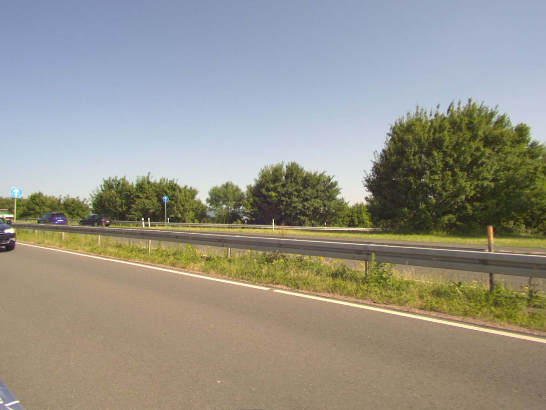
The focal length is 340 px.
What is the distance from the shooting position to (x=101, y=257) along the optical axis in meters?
10.6

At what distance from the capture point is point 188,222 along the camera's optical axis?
46.1m

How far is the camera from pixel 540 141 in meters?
27.6

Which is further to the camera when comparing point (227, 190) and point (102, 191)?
point (102, 191)

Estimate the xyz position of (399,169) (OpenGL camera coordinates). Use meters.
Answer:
(9.50, 2.57, -26.24)

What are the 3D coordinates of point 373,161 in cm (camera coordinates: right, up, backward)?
(893, 379, -3096)

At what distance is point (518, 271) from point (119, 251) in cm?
1153

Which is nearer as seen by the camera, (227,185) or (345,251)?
(345,251)

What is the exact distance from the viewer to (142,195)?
4953 cm

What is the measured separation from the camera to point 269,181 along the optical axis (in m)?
44.9

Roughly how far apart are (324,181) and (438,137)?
73.0 ft

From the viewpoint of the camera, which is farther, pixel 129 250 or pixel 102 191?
pixel 102 191

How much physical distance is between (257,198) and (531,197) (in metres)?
28.8

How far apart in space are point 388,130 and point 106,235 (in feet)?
89.8

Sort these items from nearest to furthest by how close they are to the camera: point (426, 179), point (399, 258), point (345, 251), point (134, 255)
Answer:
point (399, 258) < point (345, 251) < point (134, 255) < point (426, 179)

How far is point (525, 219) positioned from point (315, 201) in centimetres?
2215

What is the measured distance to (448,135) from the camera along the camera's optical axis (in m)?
26.3

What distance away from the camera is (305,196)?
44.0 meters

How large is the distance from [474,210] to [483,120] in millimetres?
6284

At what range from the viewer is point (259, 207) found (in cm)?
4630

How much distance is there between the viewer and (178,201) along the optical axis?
48.8 metres

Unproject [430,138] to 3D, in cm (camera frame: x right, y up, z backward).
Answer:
(1147, 471, -2552)

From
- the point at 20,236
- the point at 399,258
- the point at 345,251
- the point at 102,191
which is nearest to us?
the point at 399,258
